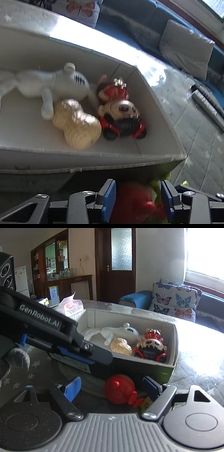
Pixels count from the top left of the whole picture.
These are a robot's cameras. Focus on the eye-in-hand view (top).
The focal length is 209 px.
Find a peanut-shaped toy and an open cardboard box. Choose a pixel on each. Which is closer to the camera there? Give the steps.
Peanut-shaped toy: pixel (77, 123), depth ≈ 22.6 cm
Open cardboard box: pixel (45, 151), depth ≈ 14.1 cm
Depths: 14.1 < 22.6
Closer: open cardboard box
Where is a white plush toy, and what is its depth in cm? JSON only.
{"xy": [31, 85], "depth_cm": 21.8}
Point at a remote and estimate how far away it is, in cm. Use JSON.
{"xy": [208, 108], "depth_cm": 61.0}
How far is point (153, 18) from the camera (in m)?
1.747
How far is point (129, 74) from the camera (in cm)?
35.1
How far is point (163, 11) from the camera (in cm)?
172.3
